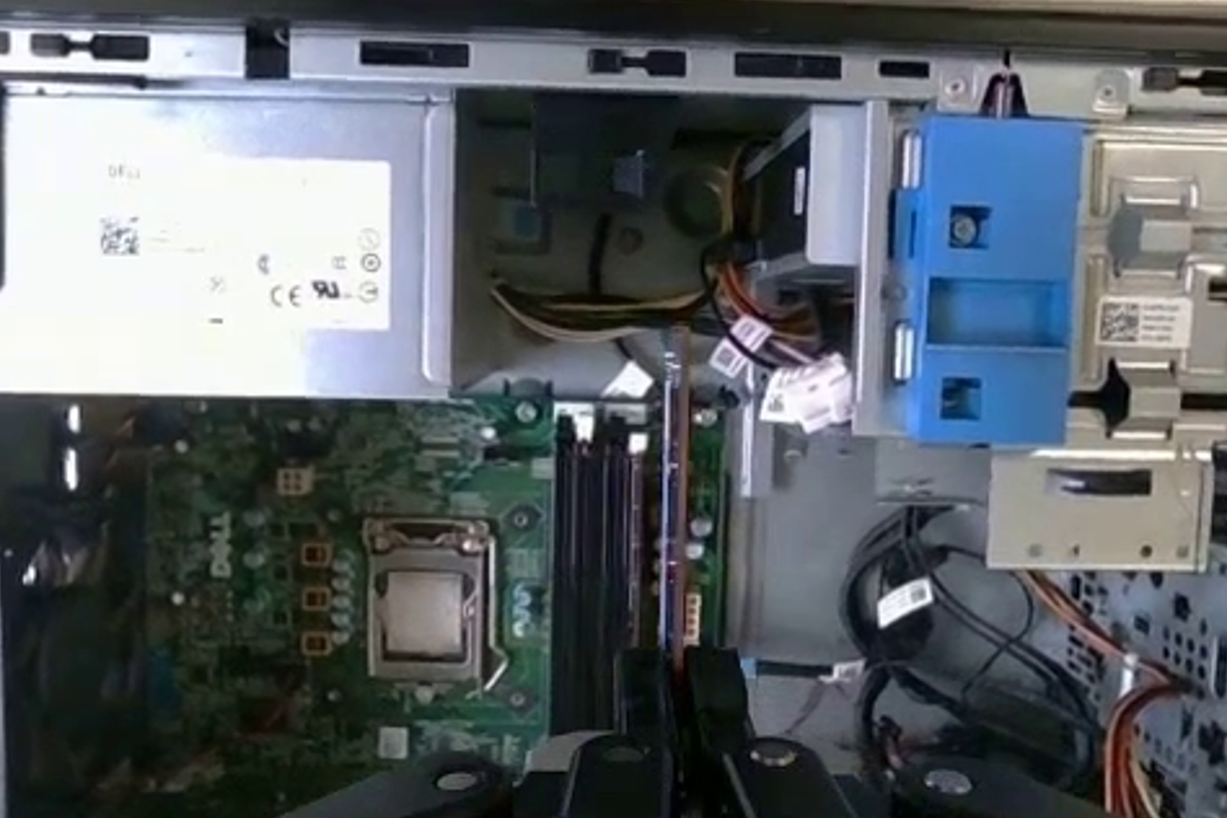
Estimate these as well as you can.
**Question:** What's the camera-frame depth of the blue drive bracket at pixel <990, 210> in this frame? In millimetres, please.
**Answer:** 255 millimetres

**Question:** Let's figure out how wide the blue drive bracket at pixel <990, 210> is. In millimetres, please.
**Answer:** 45 millimetres

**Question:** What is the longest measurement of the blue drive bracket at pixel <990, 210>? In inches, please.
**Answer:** 3.2 inches

